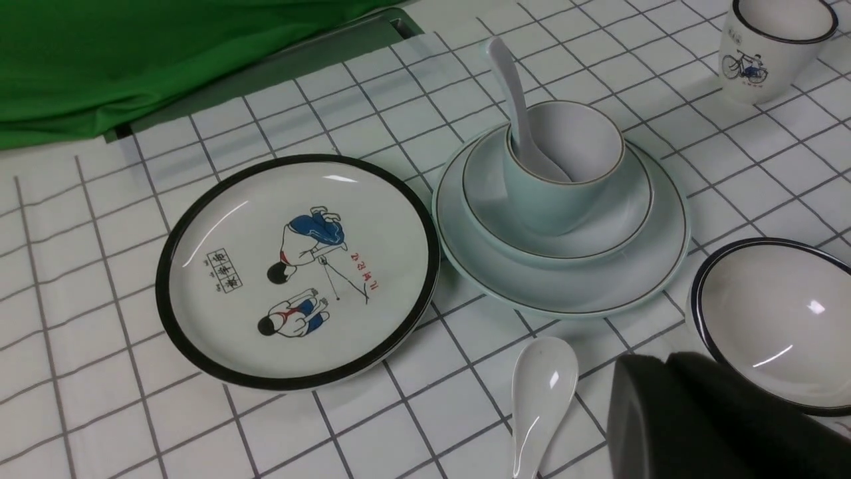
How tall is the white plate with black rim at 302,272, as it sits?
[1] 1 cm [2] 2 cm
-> 2
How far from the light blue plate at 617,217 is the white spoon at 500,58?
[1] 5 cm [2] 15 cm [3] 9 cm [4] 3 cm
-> 2
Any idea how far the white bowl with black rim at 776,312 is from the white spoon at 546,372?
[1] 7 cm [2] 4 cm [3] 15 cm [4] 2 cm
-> 3
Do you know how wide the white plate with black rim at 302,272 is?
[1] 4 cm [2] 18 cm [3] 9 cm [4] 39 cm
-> 2
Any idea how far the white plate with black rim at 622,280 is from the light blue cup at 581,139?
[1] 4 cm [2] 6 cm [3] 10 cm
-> 3
